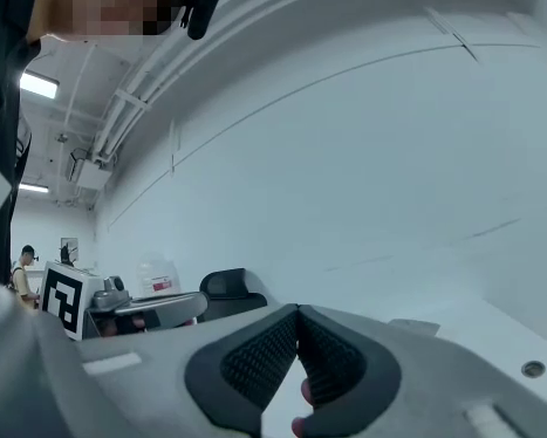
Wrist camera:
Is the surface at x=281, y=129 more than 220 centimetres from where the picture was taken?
No

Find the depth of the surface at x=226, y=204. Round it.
The surface at x=226, y=204 sits 116 centimetres from the camera.

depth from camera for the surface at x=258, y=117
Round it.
Judging by eye, the surface at x=258, y=117 is 109 centimetres from the camera.

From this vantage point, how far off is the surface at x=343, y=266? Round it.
Judging by eye, the surface at x=343, y=266 is 77 centimetres from the camera.

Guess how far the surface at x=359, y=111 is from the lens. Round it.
The camera is separated from the surface at x=359, y=111 by 77 centimetres.

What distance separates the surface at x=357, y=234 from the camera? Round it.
The distance between the camera and the surface at x=357, y=234 comes out to 75 centimetres.

